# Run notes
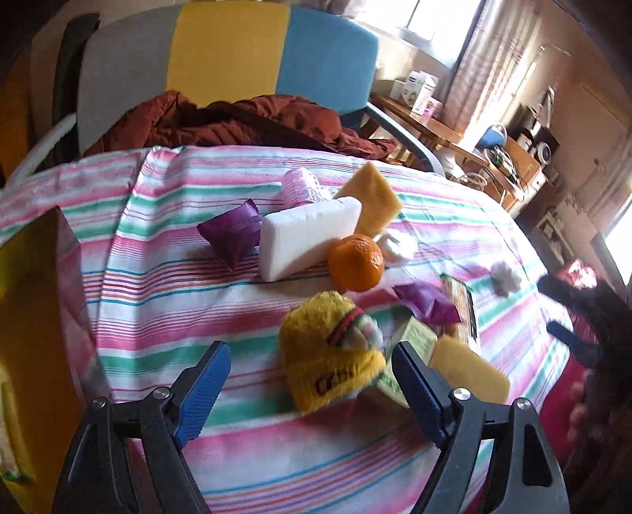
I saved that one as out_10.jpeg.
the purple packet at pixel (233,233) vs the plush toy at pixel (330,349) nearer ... The plush toy.
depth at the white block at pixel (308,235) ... 18.7 cm.
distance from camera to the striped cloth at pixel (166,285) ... 17.4 cm.
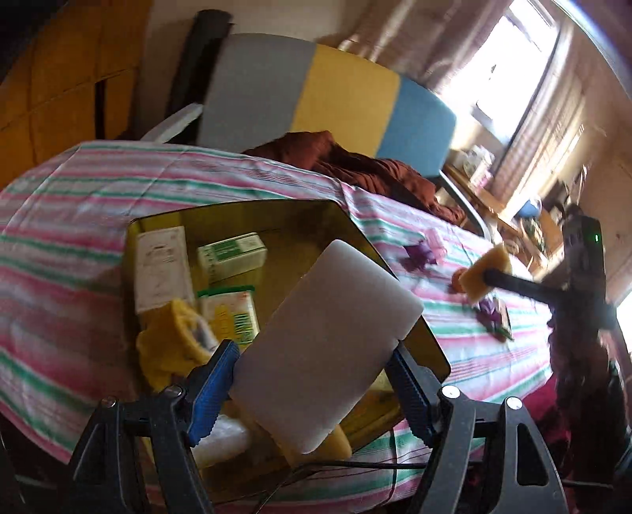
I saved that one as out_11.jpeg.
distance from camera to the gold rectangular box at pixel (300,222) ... 33.8 cm.
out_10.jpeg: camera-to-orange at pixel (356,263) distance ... 19.4 cm.
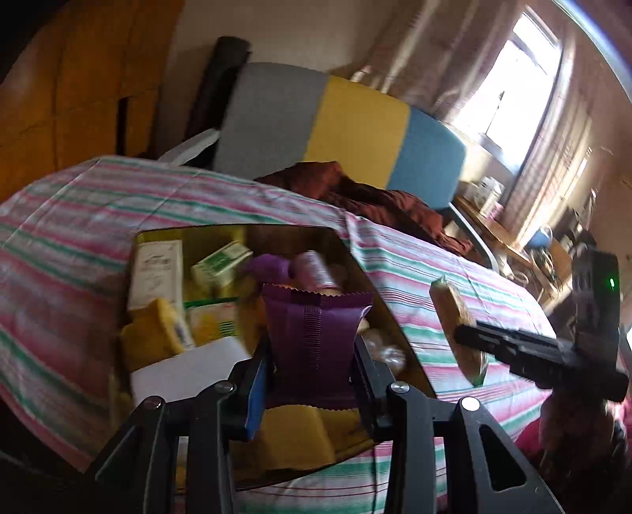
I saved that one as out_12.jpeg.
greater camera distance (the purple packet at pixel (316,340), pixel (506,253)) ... Pixel (506,253).
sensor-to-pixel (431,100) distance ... 86.0 cm.
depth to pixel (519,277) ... 105.8 cm.
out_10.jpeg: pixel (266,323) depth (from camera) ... 18.1 cm.
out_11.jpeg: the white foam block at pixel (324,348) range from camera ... 10.0 cm.
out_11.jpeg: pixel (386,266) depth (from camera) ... 27.5 cm.
